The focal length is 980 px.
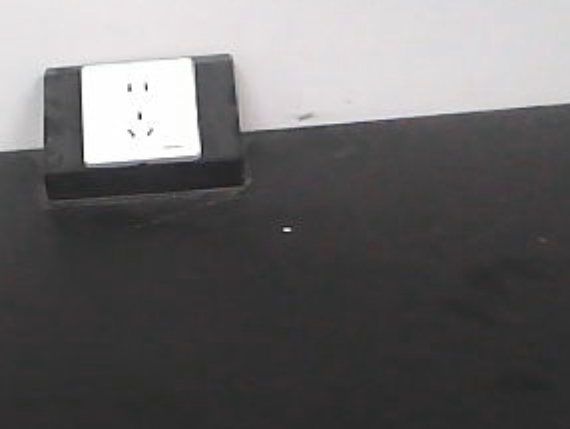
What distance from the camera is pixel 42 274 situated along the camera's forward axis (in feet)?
2.076

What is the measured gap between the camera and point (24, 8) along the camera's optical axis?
728 millimetres

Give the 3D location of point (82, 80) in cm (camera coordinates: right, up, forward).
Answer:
(-15.2, 10.1, 73.8)

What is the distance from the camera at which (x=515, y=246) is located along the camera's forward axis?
64.9 centimetres

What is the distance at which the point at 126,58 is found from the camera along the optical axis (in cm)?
75.8

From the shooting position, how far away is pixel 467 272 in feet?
2.052

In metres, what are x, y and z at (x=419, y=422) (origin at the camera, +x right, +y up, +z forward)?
(0.069, -0.108, 0.514)

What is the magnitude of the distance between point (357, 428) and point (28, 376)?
0.617ft

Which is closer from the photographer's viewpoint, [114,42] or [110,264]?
[110,264]

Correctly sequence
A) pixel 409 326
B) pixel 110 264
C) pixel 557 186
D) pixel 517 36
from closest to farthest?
pixel 409 326, pixel 110 264, pixel 557 186, pixel 517 36

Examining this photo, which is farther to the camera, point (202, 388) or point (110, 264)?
point (110, 264)

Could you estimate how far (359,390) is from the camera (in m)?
0.535

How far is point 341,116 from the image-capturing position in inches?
31.64

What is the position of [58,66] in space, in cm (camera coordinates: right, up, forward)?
(-17.4, 11.4, 75.5)

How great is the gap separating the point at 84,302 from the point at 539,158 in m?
0.349

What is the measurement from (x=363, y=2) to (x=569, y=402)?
13.97 inches

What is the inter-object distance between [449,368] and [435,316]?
0.046m

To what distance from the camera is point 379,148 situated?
0.763 m

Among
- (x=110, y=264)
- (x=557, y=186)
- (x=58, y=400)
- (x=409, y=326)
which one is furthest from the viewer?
(x=557, y=186)

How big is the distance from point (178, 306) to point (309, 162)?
0.195 metres

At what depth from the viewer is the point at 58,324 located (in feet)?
1.929

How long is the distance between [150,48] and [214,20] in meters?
0.053

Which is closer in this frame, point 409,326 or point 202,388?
point 202,388
